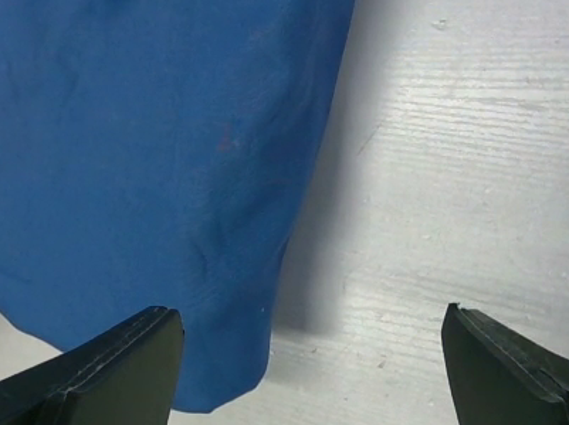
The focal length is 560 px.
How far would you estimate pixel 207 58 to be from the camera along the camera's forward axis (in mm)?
231

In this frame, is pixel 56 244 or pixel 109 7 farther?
pixel 56 244

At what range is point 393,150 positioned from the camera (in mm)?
251

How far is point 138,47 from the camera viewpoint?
25.3 centimetres

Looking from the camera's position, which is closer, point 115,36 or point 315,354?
point 115,36

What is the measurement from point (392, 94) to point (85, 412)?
197mm

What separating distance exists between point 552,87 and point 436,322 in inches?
4.34

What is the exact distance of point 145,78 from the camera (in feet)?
0.826

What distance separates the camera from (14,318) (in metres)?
0.305

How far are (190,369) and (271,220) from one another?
72mm

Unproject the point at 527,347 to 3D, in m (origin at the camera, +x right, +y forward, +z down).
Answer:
(0.046, 0.103, 0.026)

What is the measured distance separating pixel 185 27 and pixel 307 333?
0.507 feet

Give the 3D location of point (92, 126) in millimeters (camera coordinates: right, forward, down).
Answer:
(-90, 271, -40)

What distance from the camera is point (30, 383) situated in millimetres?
90

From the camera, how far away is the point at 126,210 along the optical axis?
260mm

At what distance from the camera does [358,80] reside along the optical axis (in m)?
0.255

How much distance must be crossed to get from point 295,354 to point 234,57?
0.151 metres

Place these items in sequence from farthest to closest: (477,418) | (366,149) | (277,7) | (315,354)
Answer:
(315,354) → (366,149) → (277,7) → (477,418)

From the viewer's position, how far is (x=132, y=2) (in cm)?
25.4

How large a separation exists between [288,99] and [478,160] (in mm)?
84

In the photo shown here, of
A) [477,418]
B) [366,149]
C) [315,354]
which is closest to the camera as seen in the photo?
[477,418]

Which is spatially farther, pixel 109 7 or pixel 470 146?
pixel 109 7

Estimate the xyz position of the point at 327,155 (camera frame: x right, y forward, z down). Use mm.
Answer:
(21, 268, -27)
